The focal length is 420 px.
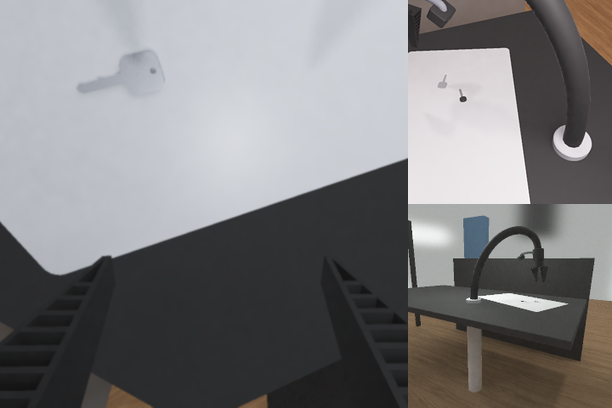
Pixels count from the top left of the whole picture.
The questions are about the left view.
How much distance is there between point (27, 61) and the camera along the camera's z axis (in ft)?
0.889

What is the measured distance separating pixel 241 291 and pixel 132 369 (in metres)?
0.167

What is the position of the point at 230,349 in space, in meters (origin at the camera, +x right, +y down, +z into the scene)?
(0.027, 0.147, 0.424)

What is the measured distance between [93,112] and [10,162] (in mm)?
78

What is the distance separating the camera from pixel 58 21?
25.6 cm

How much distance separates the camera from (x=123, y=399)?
62.92 inches

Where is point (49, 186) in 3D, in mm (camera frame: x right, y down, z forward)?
(-116, -13, 325)

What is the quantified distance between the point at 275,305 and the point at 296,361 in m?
0.089

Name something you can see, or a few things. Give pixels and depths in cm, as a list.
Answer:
- key (132, 75): 26.8 cm

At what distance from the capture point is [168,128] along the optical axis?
0.290m

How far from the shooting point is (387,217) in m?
0.320

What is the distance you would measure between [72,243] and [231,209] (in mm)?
137

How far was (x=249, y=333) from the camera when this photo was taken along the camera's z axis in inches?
16.10

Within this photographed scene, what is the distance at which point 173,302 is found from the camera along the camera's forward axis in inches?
15.35

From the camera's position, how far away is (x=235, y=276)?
36.6cm
